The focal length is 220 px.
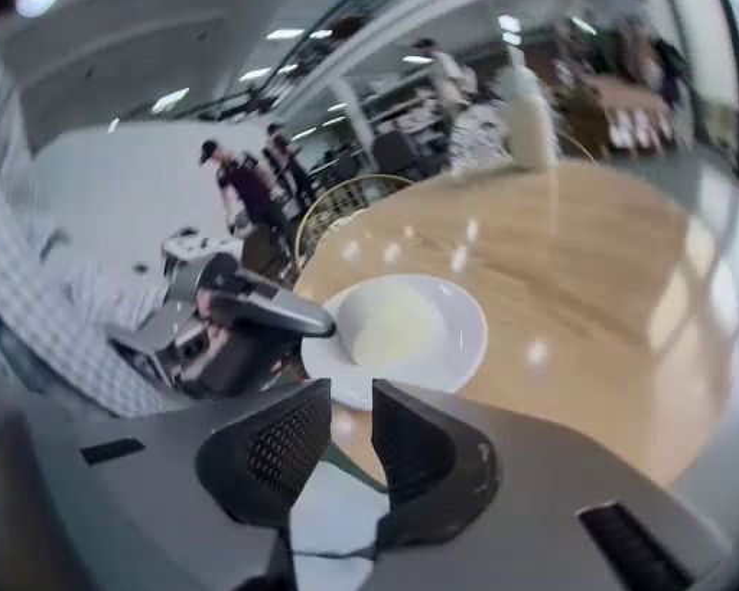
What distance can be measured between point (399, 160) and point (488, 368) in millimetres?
2291

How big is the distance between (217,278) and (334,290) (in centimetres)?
14.2

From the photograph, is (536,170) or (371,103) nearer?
(536,170)

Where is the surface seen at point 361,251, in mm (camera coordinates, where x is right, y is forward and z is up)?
(-12, 330, 68)

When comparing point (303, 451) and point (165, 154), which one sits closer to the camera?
point (303, 451)

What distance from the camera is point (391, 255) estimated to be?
0.290 m

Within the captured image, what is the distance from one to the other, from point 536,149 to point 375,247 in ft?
1.132

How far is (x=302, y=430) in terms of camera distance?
0.085 metres

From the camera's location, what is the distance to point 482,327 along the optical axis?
165mm

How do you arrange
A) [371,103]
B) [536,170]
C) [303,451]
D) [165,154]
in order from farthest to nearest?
[371,103] > [165,154] > [536,170] > [303,451]

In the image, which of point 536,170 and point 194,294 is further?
point 536,170

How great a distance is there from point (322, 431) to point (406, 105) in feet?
16.032

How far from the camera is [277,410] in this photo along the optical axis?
0.073 m

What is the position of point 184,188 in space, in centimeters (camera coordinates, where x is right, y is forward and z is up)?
(-255.0, 218.6, 144.7)

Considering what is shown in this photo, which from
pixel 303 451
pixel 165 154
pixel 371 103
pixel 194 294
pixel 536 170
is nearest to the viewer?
pixel 303 451

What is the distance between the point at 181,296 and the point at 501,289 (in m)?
0.285

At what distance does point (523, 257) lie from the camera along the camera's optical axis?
20.1 centimetres

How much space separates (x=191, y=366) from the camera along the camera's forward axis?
0.452ft

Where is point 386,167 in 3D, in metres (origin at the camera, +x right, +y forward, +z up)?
(0.189, 2.035, 1.313)

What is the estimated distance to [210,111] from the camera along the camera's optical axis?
3417 mm

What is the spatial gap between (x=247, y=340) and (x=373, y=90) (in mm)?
5124

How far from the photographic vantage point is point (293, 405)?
0.263 ft

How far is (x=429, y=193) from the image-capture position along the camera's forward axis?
1.350ft
